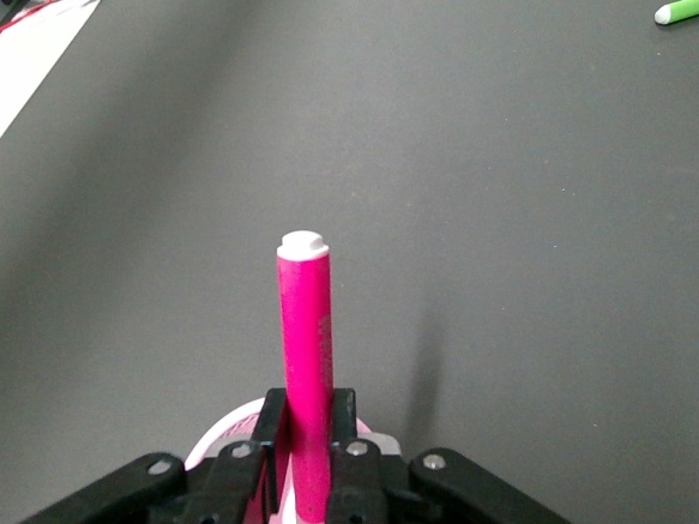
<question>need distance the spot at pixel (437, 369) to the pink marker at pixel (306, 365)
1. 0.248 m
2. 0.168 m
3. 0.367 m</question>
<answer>2</answer>
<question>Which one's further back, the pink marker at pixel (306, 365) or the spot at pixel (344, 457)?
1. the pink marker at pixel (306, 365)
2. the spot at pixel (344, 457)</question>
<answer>1</answer>
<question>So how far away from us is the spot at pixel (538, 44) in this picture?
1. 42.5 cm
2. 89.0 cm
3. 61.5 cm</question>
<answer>1</answer>
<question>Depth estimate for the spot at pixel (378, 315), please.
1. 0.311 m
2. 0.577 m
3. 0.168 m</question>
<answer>1</answer>
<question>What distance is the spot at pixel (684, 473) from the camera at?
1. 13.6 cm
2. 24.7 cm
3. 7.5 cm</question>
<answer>2</answer>
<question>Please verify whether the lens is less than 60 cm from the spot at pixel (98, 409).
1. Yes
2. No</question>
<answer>1</answer>
